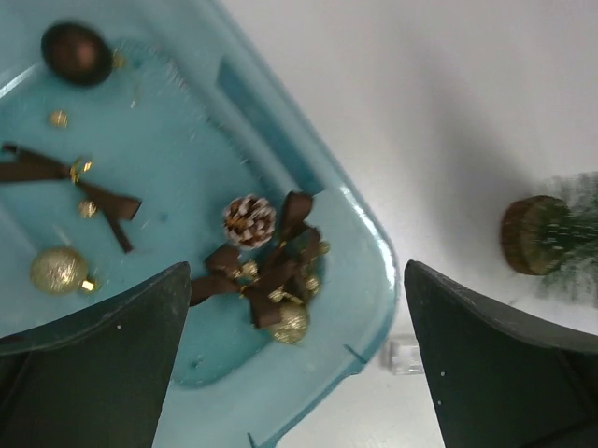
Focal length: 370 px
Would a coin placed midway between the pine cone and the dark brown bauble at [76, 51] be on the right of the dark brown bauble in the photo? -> Yes.
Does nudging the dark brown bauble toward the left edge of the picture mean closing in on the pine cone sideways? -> No.
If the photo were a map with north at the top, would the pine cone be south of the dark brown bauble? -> Yes.
